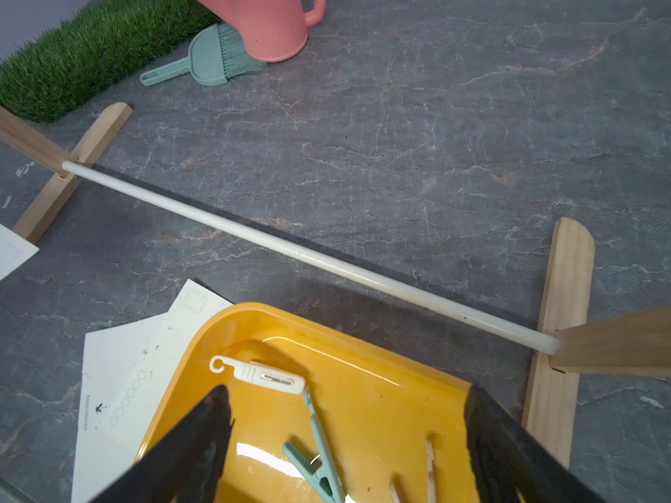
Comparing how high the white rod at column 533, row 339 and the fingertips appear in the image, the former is higher.
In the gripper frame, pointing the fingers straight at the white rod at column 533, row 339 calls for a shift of 14.5 cm right and 7.4 cm down.
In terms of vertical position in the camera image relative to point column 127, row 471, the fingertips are further up.
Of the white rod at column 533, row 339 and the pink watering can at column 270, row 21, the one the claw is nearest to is the white rod.
